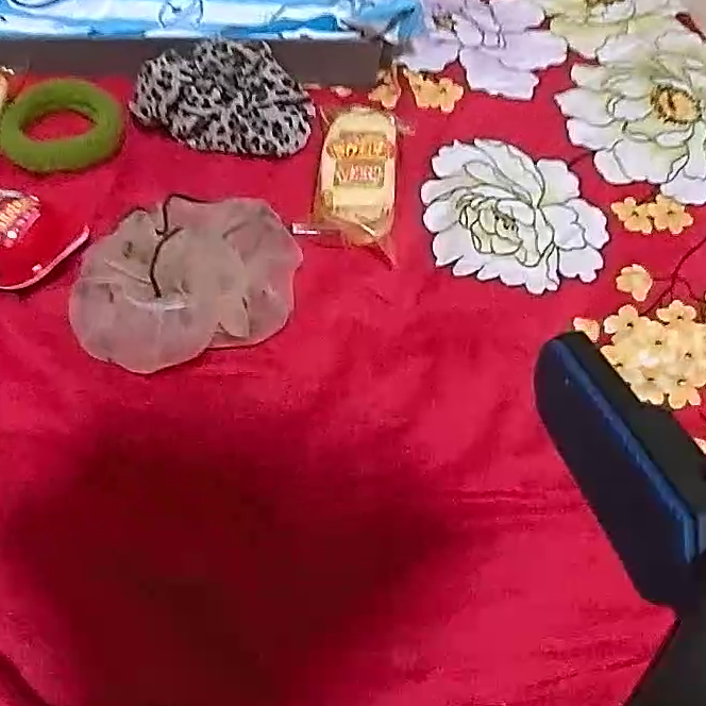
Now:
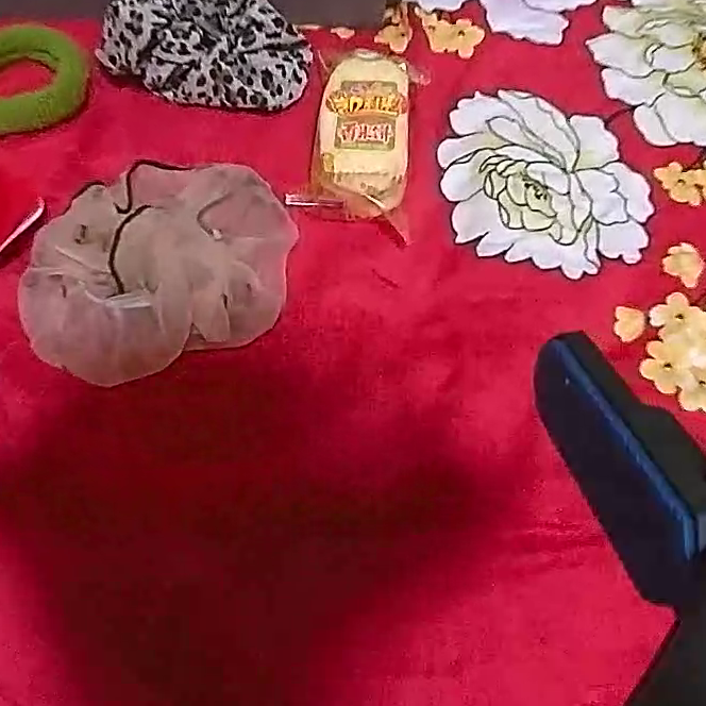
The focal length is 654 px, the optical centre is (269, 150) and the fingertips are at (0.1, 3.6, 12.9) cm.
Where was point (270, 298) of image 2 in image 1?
[281, 304]
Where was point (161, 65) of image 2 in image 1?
[186, 116]
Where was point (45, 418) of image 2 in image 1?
[91, 401]
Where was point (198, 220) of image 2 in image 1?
[223, 240]
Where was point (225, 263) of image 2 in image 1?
[245, 274]
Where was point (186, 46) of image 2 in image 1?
[208, 100]
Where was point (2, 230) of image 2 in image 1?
[52, 251]
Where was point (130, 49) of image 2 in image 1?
[160, 102]
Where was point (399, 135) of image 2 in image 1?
[387, 176]
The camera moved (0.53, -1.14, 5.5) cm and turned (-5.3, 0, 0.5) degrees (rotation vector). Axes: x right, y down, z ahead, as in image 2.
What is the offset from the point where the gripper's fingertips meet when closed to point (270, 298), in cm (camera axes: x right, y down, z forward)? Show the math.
In image 1: (281, 304)
Lens distortion: small
With the camera's turn undone = (281, 304) rotated by (5.3, 0, -0.5) degrees = (282, 241)
Parallax in y = 241 − 298 = -57 px
Pixels from centre = 241 − 150 = 91 px
Depth = (focal length × move down − pixels from centre × move ahead) ÷ parallax = (654 × (-1.14) − 91 × 5.5) ÷ (-57) = (-745.56 − 500.5) ÷ (-57) = -1246.06 ÷ (-57) = 21.9 cm
Right of the camera = (x − centre x) × depth ÷ focal length = (270 − 269) × 21.9 ÷ 654 = 0.0 cm
Down from the camera = (y − centre y) × depth ÷ focal length = (298 − 150) × 21.9 ÷ 654 = 5.0 cm
Offset = (right, down, depth) − fingertips = (0.0, 5.0, 21.9) − (0.1, 3.6, 12.9) = (-0.1, 1.4, 9.0) cm
Between the fingers? no
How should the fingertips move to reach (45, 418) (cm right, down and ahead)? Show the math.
In image 1: (91, 401)
Lens distortion: significant, but it mostly cancels in the depth
With the camera's turn undone = (91, 401) rotated by (5.3, 0, -0.5) degrees = (98, 335)
Parallax in y = 335 − 418 = -83 px
Pixels from centre = 335 − 150 = 185 px
Depth = (focal length × move down − pixels from centre × move ahead) ÷ parallax = (654 × (-1.14) − 185 × 5.5) ÷ (-83) = (-745.56 − 1017.5) ÷ (-83) = -1763.06 ÷ (-83) = 21.2 cm
Right of the camera ≈ -8.1 cm
Down from the camera ≈ 9.7 cm
Offset = (right, down, depth) − fingertips = (-8.1, 9.7, 21.2) − (0.1, 3.6, 12.9) = (-8.2, 6.1, 8.3) cm
Between the fingers? no
